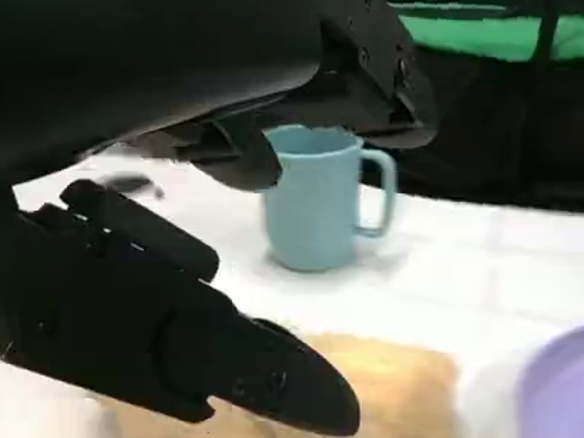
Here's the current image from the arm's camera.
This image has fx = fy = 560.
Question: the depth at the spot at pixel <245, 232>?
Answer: 50.5 cm or so.

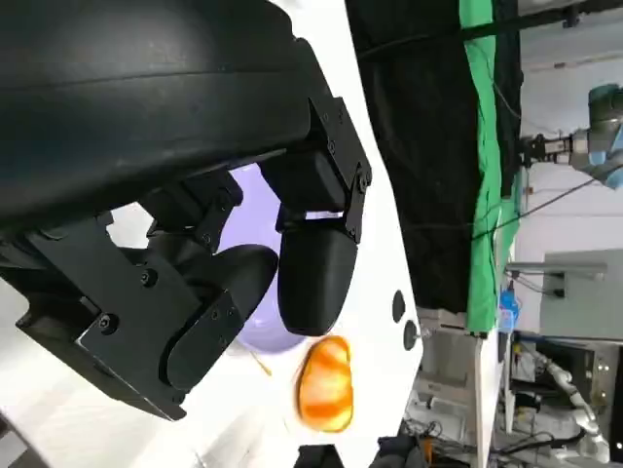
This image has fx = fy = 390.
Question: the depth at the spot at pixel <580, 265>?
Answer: 122.4 cm or so.

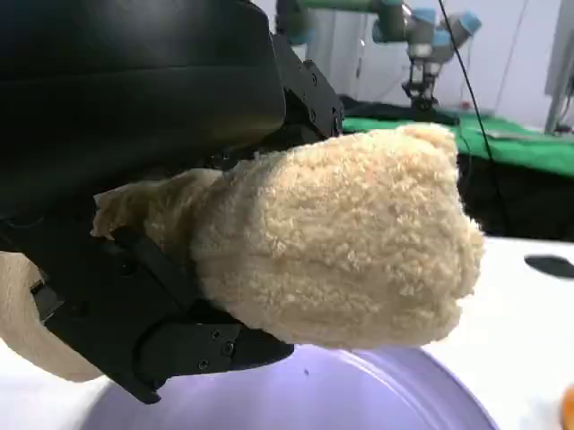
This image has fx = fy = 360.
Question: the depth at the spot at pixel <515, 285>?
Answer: 35.1 cm or so.

